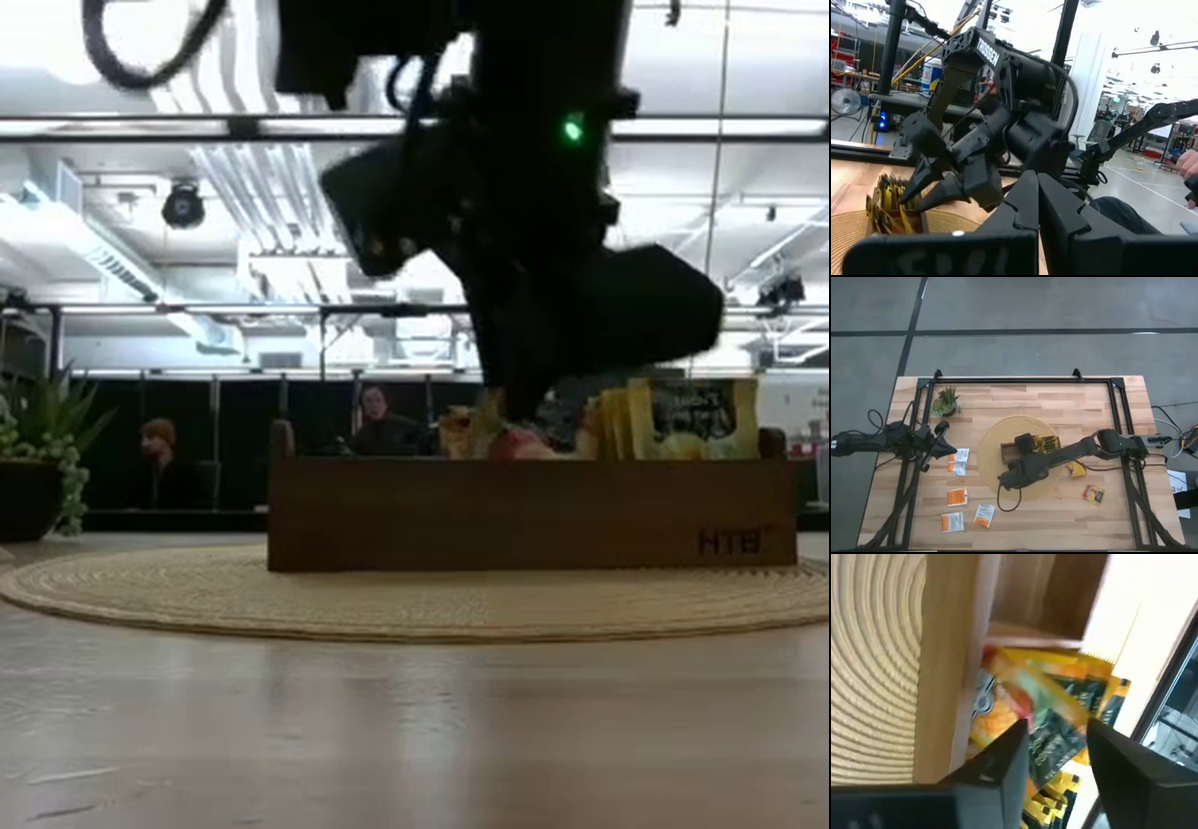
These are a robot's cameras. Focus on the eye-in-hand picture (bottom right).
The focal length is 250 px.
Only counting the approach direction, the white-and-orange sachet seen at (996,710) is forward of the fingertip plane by 0.01 meters.
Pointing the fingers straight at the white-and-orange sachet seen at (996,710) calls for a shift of 0.03 meters left and 0.01 meters up.
